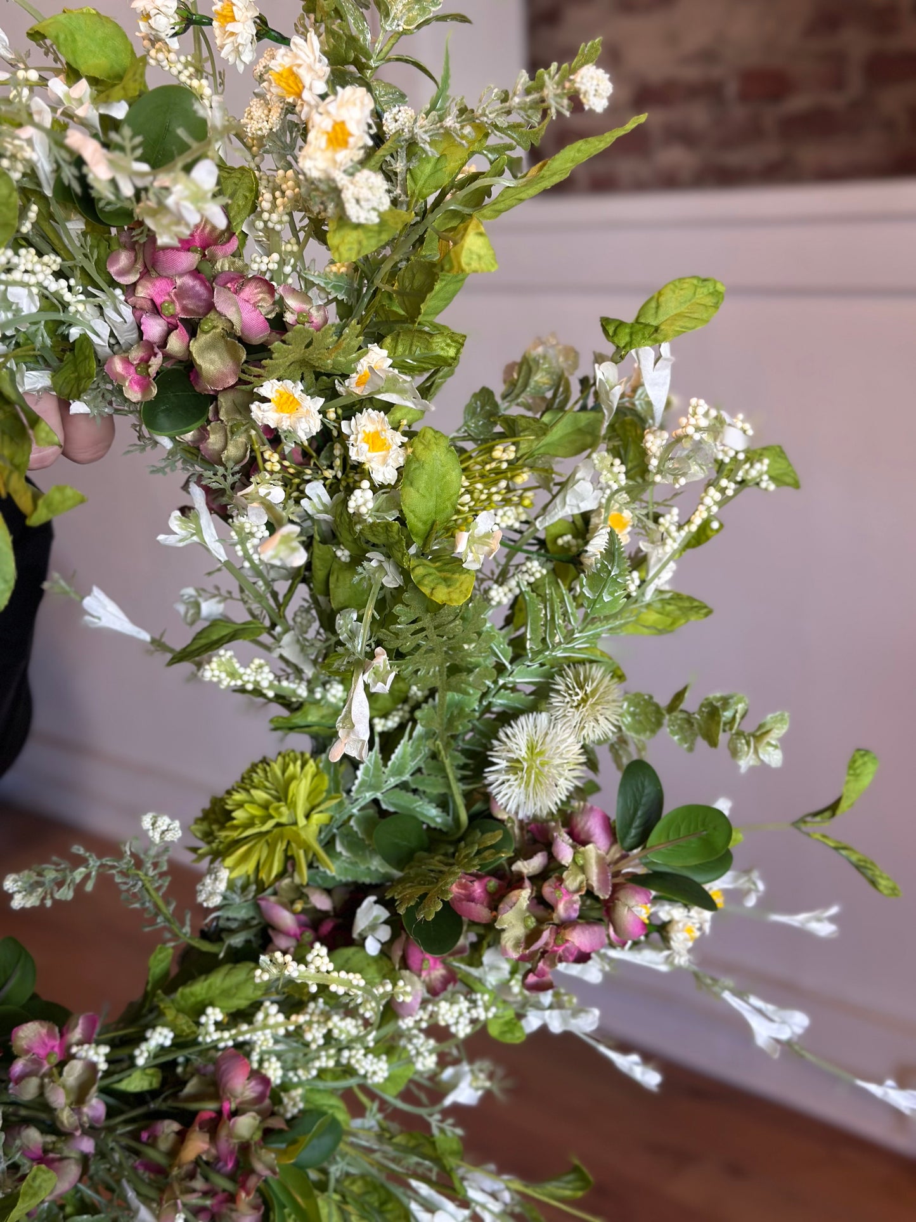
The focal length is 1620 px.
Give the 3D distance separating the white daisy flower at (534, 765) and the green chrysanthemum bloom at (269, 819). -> 4.7 inches
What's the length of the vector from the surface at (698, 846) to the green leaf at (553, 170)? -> 11.6 inches
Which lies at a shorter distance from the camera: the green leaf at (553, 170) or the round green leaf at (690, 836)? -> the green leaf
